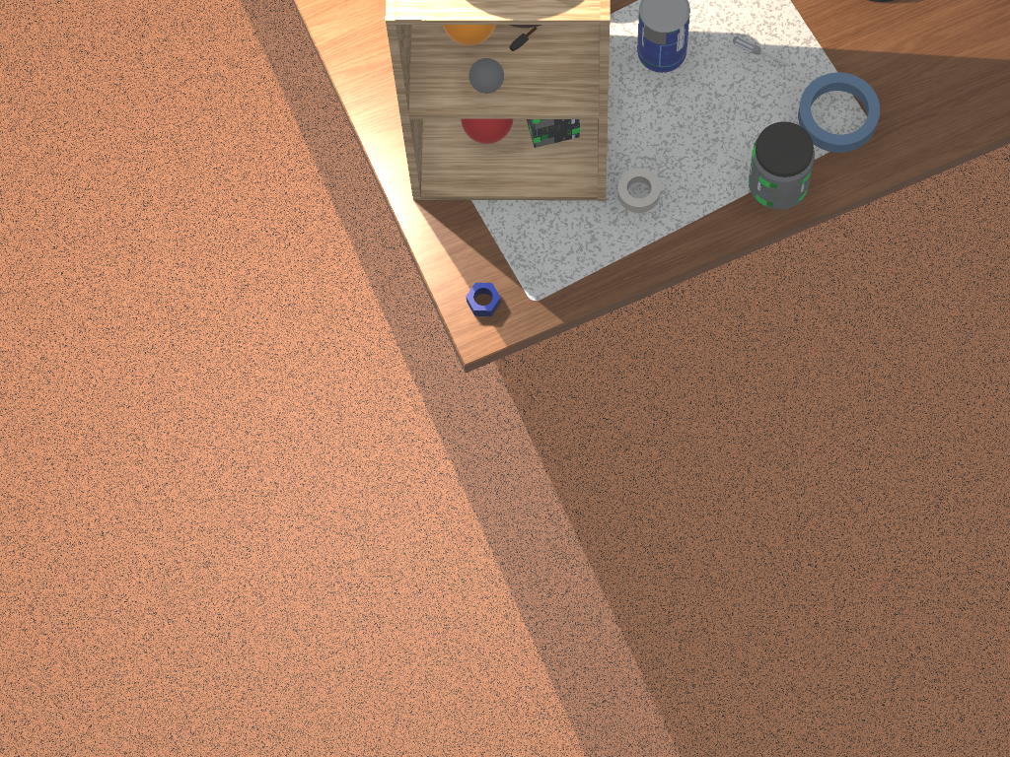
1. What's the range from the camera to the nut at pixel (483, 290)?
3.21 metres
2. Determine whether the jar at pixel (781, 166) or the spot at pixel (381, 226) is closer to the camera.
the jar at pixel (781, 166)
3. camera to the screwdriver at pixel (753, 47) distance pls
3.32 metres
4. For this image, is the spot at pixel (795, 448) less than 5 metres away from the camera? Answer yes or no.
yes
5. camera to the can at pixel (663, 34) distance pls
3.22 metres
6. Camera-to-spot at pixel (574, 126) range?
3.25 metres
7. depth of the spot at pixel (801, 191)
3.21 metres
